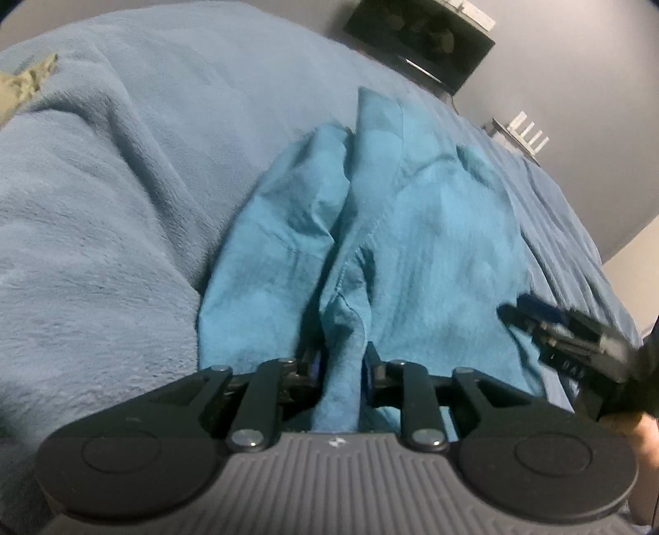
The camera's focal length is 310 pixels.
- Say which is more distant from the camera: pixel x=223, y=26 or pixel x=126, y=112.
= pixel x=223, y=26
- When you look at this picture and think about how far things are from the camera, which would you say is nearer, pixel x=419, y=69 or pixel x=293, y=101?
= pixel x=293, y=101
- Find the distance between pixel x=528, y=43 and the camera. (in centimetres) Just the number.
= 135.2
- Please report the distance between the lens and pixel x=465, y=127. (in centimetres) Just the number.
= 90.6
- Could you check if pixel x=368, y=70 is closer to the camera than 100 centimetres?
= yes
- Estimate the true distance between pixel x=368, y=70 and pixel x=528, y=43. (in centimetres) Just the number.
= 175.8
